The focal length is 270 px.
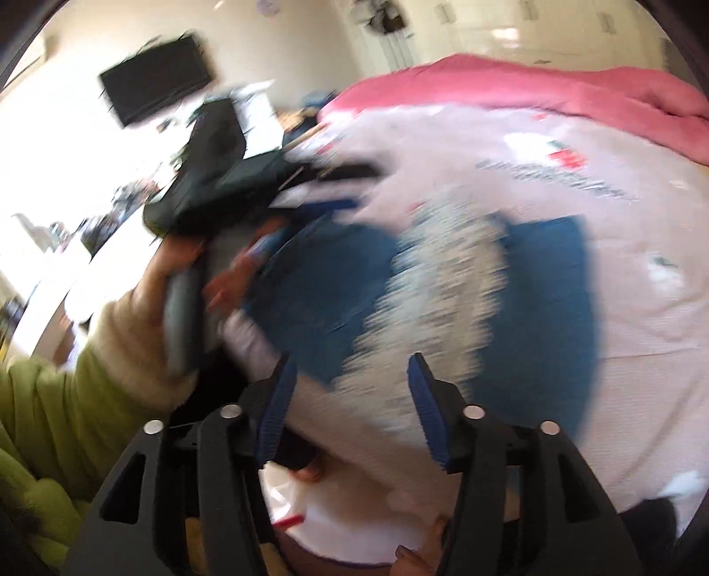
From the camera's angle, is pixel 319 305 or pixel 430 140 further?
pixel 430 140

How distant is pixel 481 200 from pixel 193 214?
1.031 feet

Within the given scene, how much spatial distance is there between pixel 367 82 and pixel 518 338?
1.15 m

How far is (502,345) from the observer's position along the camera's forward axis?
163mm

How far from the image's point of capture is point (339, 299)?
243 millimetres

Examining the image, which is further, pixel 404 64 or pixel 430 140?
pixel 404 64

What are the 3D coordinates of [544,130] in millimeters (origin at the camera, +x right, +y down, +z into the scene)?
(393, -329, 375)

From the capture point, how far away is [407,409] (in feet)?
0.54

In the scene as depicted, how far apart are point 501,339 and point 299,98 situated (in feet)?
8.94

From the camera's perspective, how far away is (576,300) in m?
0.15

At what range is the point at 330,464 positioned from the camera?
1.850 feet

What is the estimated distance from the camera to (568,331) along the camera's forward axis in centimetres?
14.8

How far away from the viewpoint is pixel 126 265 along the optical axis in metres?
1.01

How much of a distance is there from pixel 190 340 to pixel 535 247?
273 millimetres

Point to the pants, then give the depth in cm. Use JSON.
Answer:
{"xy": [319, 288], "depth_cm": 25.1}

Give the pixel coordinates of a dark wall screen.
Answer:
(155, 84)

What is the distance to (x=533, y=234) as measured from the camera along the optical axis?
19.1cm

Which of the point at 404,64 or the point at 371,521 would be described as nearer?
the point at 371,521

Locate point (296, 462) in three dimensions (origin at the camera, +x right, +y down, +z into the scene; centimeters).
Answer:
(-11.5, 35.2, 47.3)
